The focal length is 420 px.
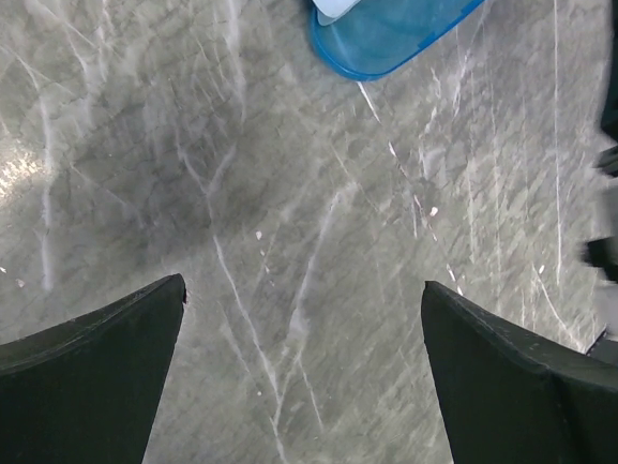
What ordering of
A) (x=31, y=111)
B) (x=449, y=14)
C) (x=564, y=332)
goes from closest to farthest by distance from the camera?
(x=31, y=111)
(x=449, y=14)
(x=564, y=332)

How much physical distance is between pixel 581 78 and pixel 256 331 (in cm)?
33.1

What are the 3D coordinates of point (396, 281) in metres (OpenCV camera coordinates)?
(0.060, 0.033, 0.283)

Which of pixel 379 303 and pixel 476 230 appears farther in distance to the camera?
pixel 476 230

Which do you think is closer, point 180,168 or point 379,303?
point 180,168

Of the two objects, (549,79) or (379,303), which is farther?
(549,79)

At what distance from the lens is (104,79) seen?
18.7 centimetres

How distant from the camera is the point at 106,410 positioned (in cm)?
9.7

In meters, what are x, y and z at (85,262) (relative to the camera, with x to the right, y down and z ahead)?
(-0.103, 0.014, 0.194)

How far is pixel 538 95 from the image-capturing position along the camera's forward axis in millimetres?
320

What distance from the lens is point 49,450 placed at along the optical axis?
0.077 m

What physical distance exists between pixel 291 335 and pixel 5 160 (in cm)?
16.7

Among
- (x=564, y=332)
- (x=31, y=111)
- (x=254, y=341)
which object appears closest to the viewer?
(x=31, y=111)

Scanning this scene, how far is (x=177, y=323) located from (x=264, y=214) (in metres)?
0.098

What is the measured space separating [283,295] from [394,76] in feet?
0.488

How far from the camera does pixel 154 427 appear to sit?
22.2cm

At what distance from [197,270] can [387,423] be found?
0.608ft

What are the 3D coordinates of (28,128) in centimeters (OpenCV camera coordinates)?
(-11.7, -4.3, 17.7)

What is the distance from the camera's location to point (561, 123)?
339 millimetres

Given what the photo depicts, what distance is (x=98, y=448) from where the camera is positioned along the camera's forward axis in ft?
0.306

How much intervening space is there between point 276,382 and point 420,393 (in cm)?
12.4

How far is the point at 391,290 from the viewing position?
283mm

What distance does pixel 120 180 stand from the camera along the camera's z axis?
7.71 inches
